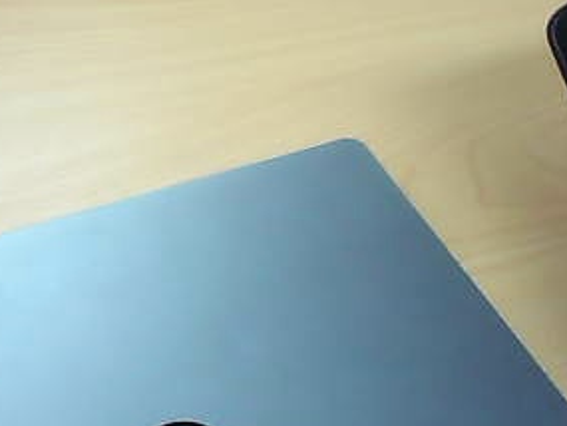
Q: Need depth of the spot at (327,52) from the camera. (in m)
A: The camera is 0.511 m from the spot at (327,52).
Q: For this image, determine the depth of the spot at (132,0). (in m)
A: Close to 0.486 m.
Q: Need depth of the spot at (378,38) from the camera. (in m)
A: Close to 0.534 m.
Q: what depth is the spot at (285,86) at
(in m)
A: The spot at (285,86) sits about 0.480 m away.
Q: What depth does the camera see the spot at (267,255) at? (in m)
A: About 0.375 m.
Q: For the spot at (295,267) and the spot at (299,8), whose distance to the camera is larger?
A: The spot at (299,8), I'd say.
Q: Distance from the spot at (132,0) to the spot at (378,38)? (in m)
A: Looks like 0.148 m.
